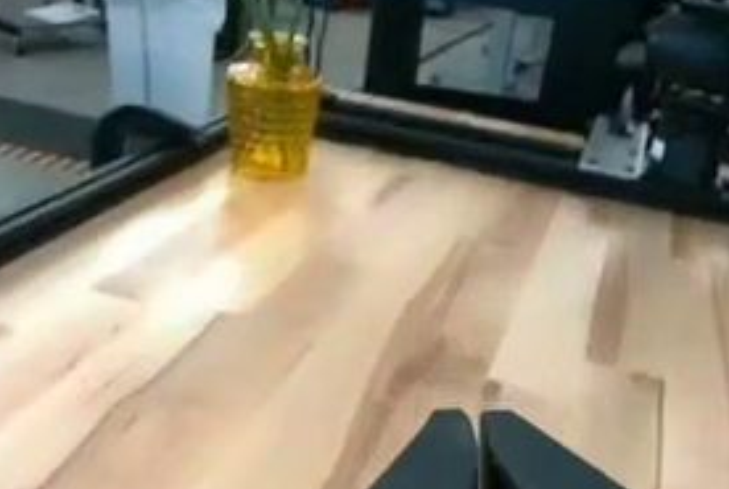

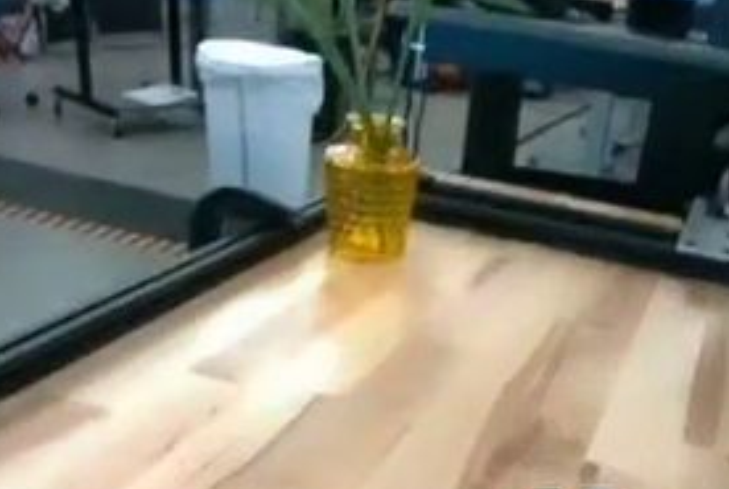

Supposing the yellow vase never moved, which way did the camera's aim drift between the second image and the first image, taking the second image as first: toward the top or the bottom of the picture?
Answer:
the bottom
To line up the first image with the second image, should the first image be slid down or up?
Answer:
down
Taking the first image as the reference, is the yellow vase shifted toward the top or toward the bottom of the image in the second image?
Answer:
toward the bottom
